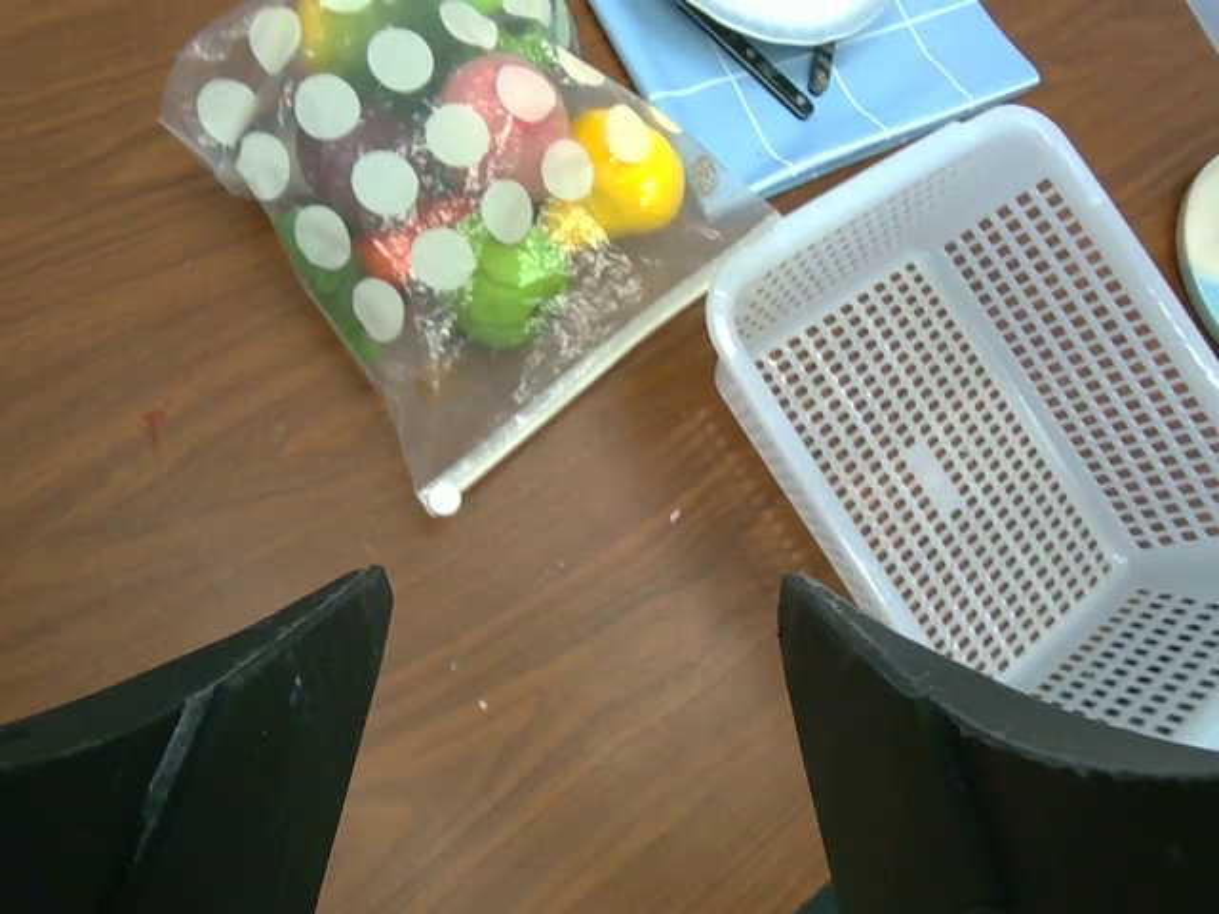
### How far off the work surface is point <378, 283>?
roughly 8.0 cm

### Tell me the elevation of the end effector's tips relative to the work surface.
roughly 27.5 cm

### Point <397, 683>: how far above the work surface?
roughly 0.0 cm

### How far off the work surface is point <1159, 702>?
roughly 7.9 cm

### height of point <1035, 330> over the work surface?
roughly 4.2 cm

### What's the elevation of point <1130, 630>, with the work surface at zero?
roughly 4.0 cm

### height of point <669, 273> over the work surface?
roughly 5.5 cm

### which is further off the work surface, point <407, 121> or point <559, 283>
point <407, 121>

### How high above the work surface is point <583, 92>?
roughly 9.0 cm

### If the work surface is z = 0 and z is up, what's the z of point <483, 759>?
roughly 0.0 cm

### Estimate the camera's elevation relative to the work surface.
roughly 42.2 cm

